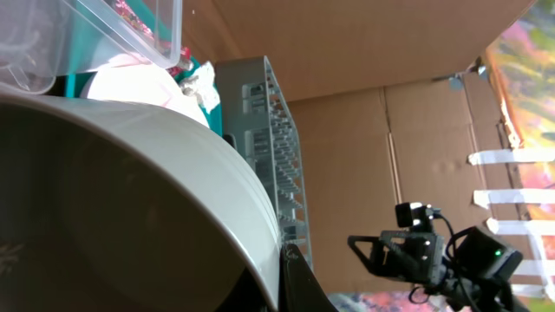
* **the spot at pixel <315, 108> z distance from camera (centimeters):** 121
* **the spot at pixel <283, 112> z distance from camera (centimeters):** 83
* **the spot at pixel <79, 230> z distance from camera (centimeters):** 12
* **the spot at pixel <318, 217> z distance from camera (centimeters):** 112
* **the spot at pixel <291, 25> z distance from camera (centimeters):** 71
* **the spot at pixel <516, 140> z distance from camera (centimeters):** 104
